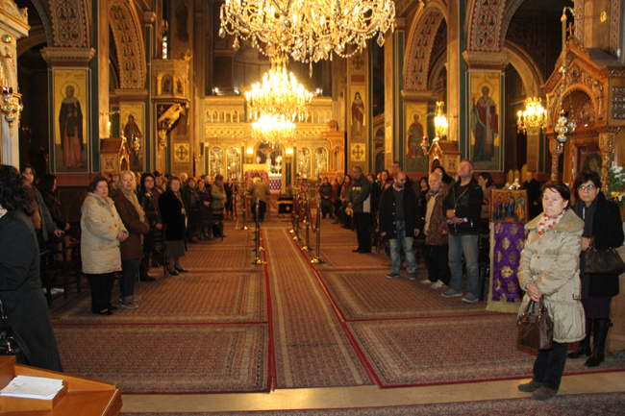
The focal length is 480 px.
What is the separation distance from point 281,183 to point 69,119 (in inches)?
642

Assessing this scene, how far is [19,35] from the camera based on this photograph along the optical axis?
6.11 meters

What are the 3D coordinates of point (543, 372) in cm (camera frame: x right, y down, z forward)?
(158, 113, 329)

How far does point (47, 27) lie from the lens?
9.86m

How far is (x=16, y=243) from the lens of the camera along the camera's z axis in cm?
261

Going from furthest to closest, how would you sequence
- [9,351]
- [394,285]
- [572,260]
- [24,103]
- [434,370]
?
[24,103] → [394,285] → [434,370] → [572,260] → [9,351]

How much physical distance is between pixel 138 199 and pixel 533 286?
5.76 m

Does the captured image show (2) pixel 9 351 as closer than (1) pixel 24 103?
Yes

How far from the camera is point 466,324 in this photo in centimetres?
491

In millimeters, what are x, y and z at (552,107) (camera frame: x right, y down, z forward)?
(3681, -1549, 7371)

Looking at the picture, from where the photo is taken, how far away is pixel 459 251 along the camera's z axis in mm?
5863

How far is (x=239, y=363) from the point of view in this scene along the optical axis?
12.7ft

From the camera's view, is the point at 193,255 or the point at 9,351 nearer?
the point at 9,351

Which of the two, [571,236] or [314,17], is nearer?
[571,236]

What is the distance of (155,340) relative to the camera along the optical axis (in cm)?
441

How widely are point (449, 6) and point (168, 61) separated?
8175 millimetres

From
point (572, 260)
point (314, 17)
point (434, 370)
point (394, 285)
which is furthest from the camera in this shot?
point (314, 17)

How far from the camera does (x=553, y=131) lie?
23.0 ft

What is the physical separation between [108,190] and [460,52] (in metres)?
8.16

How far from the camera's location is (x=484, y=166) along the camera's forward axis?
10.4 m

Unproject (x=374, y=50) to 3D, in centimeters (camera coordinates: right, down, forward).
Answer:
(358, -911, 2773)

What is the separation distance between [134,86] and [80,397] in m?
14.1

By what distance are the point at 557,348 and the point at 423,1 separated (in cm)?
1162
